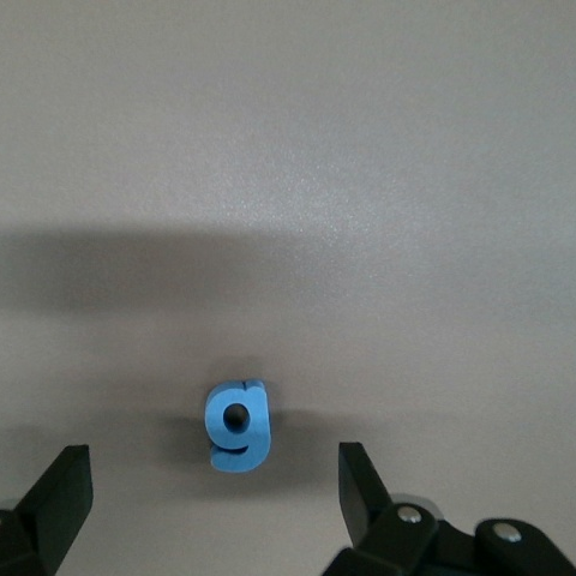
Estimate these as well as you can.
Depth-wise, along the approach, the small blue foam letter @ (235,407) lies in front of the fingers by 15mm.
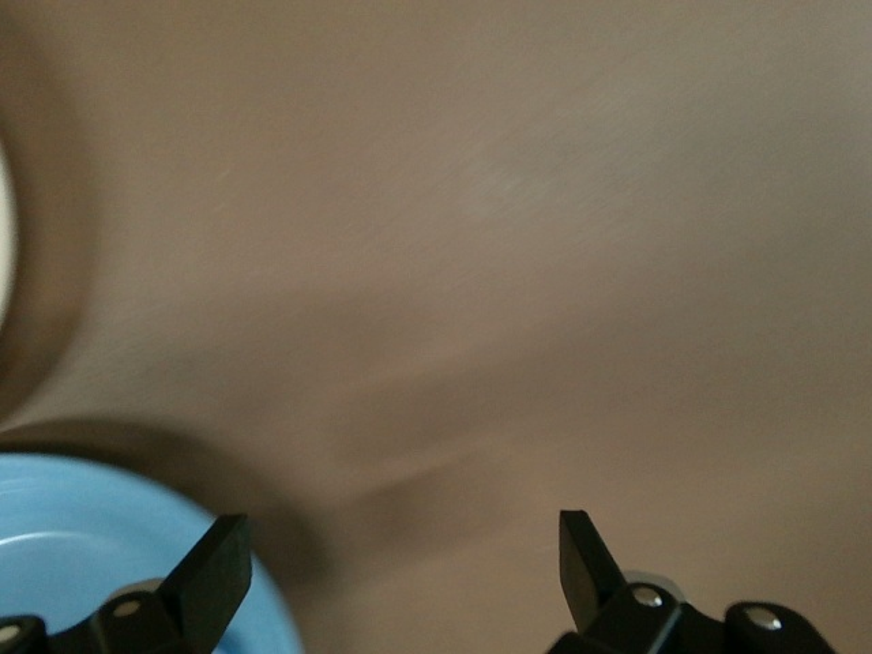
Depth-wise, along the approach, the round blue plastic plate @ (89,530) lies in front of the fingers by 35mm.
